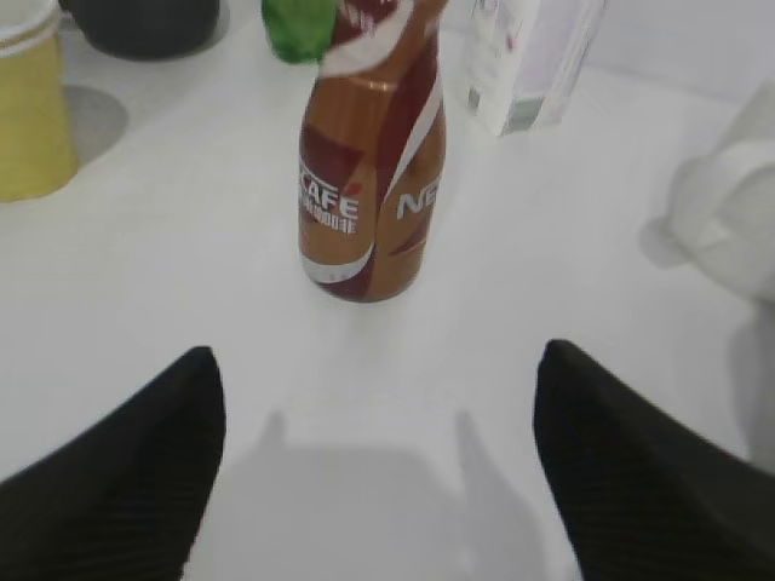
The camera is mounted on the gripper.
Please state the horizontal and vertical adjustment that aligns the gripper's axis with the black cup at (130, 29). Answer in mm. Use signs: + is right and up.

[-142, 56]

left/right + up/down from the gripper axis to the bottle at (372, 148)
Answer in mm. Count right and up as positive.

[-2, 28]

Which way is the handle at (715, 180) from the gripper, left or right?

right

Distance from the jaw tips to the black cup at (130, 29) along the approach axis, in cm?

27.7

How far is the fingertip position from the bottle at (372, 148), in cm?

9.9

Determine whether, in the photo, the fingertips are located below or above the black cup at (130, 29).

below

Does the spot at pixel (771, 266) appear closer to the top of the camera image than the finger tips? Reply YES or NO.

YES

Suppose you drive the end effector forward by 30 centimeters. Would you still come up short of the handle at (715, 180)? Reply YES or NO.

NO

